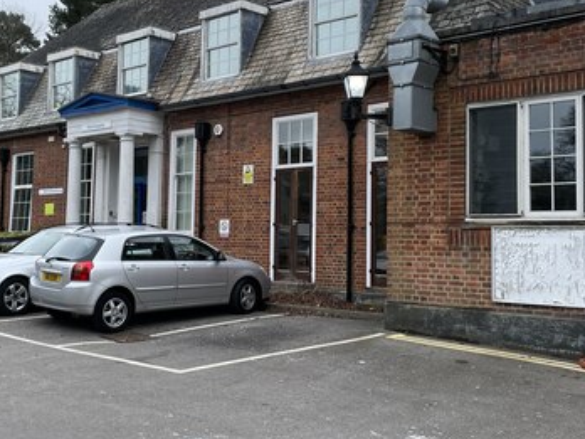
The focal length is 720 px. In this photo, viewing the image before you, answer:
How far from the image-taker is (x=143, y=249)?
11012 millimetres

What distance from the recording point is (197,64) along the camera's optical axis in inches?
676

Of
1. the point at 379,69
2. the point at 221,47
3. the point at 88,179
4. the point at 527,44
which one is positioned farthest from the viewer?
the point at 88,179

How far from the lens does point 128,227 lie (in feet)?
37.9

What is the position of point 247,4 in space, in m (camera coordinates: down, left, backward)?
(-4.79, 1.00, -16.01)

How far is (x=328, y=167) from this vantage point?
14122 mm

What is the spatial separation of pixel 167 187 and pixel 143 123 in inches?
64.4

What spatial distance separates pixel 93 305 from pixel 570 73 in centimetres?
697

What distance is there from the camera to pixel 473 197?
10.1 metres

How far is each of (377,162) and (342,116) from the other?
3.45ft

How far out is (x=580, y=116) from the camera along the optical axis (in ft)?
30.4

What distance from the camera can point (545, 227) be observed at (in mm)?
9407

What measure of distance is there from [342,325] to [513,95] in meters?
4.15

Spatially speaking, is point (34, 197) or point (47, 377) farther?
point (34, 197)

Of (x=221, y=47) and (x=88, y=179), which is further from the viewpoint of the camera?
(x=88, y=179)

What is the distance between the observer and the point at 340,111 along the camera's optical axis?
13969 mm

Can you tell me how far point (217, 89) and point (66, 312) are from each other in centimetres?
721

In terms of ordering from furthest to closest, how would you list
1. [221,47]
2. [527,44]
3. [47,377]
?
[221,47] > [527,44] > [47,377]

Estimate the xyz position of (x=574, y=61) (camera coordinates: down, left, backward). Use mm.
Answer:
(-1937, -3410, -9263)

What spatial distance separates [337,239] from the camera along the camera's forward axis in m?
14.0

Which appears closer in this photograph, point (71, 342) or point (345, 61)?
point (71, 342)

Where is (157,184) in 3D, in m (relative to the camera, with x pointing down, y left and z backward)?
(-0.86, 3.29, -17.37)

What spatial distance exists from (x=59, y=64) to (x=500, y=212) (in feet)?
50.4
